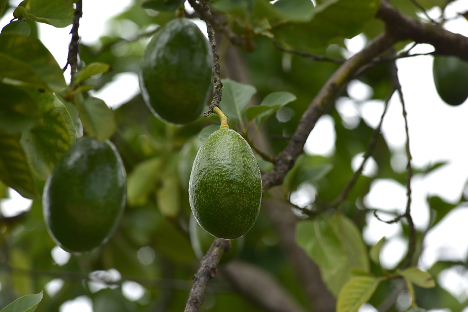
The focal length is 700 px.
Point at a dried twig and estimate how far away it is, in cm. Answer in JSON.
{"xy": [409, 173], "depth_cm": 79.1}
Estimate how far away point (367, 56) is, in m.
0.840
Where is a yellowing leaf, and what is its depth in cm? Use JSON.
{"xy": [418, 277], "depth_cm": 76.4}
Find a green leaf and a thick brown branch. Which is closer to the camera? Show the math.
Green leaf: pixel (48, 138), depth ≈ 65.9 cm
Thick brown branch: pixel (321, 107), depth ≈ 79.7 cm
Compare the depths: 65.9 < 79.7
Answer: green leaf
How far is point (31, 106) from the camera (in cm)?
56.4
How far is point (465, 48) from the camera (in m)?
0.853
